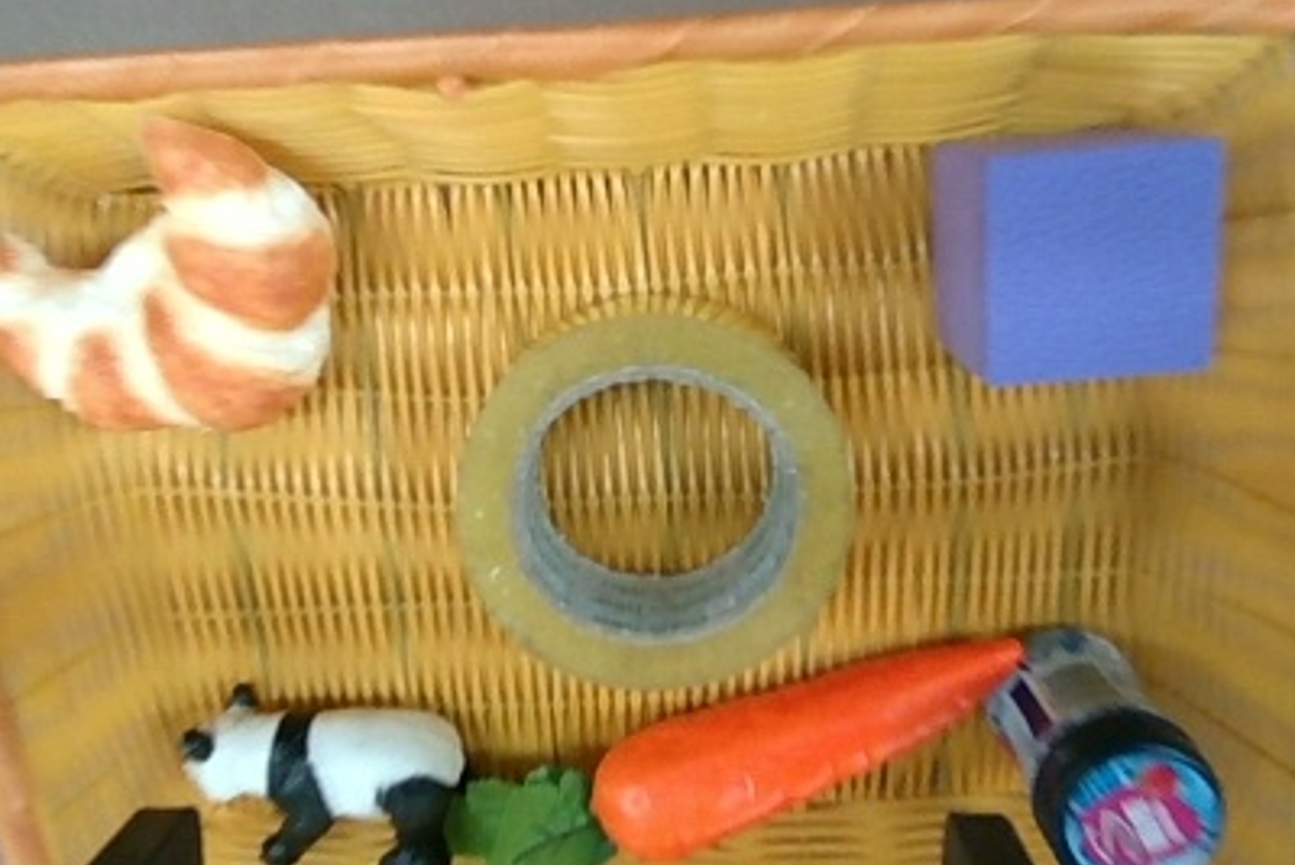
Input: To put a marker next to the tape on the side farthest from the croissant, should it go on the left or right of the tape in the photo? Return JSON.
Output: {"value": "right"}
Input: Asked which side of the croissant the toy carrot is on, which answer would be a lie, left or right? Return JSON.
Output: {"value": "left"}
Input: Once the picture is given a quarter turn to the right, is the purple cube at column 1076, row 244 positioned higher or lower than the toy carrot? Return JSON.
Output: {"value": "lower"}
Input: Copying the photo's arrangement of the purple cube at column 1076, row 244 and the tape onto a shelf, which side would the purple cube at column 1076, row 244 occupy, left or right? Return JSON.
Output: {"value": "right"}
